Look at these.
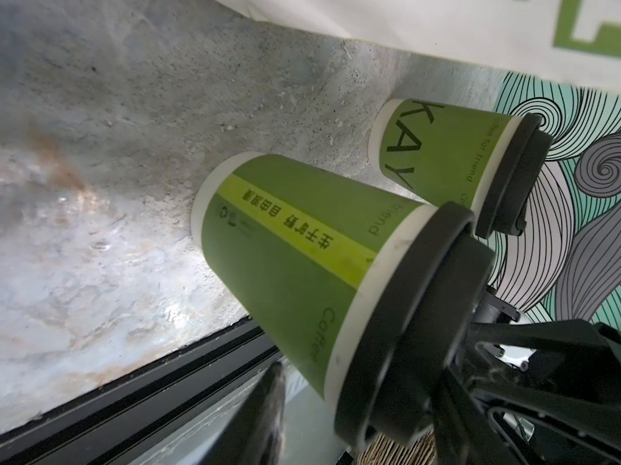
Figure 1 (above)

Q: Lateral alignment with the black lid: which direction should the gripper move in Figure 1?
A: Right.
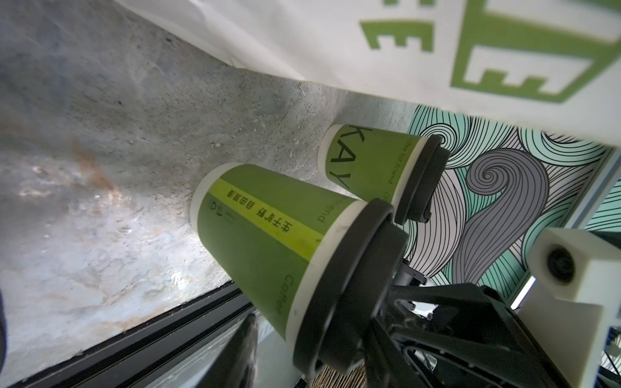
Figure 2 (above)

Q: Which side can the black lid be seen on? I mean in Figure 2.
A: Right.
